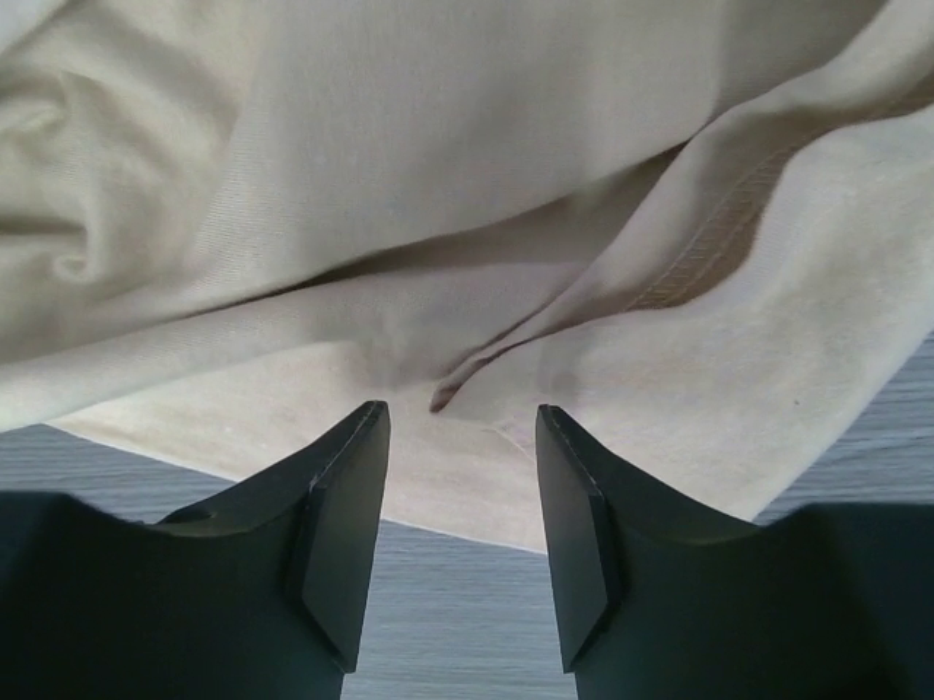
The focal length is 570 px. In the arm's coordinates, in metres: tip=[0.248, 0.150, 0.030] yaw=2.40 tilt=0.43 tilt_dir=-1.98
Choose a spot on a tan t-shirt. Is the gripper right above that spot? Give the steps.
Tan t-shirt: pixel (440, 175)
Where the gripper would land: (464, 398)
Gap right in the image ≈ -0.004 m
Gap up in the image ≈ 0.060 m
Image right, in the arm's axes = (cos(yaw), sin(yaw)) = (cos(2.40), sin(2.40)) = (-0.737, 0.675)
Image up, in the arm's axes = (-sin(yaw), cos(yaw)) = (-0.675, -0.737)
Move = gap right · image right + gap up · image up = -0.004 · (-0.737, 0.675) + 0.060 · (-0.675, -0.737) = (-0.038, -0.047) m
Goal = tip + move = (0.248, 0.150) + (-0.038, -0.047) = (0.210, 0.103) m
Length of the move = √((-0.038)² + (-0.047)²) = 0.060 m
Lined up (within 0.02 m)? 0.060 ≥ 0.02, so no
